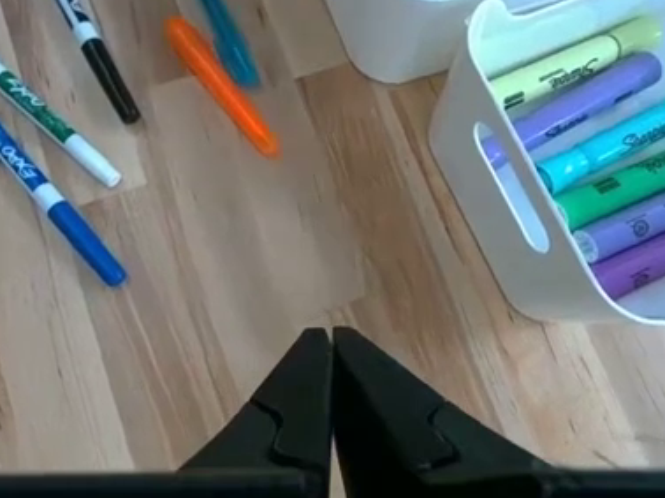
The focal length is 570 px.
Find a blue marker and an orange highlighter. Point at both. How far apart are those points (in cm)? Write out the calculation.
Blue marker: pixel (83, 240), depth ~ 26.2 cm
Orange highlighter: pixel (185, 39), depth ~ 28.9 cm
Gap across the image ~ 11.1 cm
Depth gap = 28.9 - 26.2 = 2.7 cm
Distance = sqrt(gap across the image**2 + depth gap**2) = sqrt(11.1**2 + 2.7**2) = 11.4 cm
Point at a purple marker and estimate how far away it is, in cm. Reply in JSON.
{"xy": [662, 213], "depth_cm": 26.8}
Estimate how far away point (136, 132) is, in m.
0.28
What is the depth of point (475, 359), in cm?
27.0
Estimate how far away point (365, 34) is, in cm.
26.7
